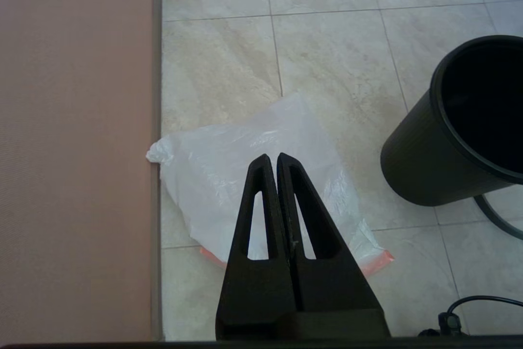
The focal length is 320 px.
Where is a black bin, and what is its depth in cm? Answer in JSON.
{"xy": [496, 95], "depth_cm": 59.7}
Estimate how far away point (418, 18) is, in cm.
91.0
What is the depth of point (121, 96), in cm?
54.2
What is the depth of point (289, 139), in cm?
63.4
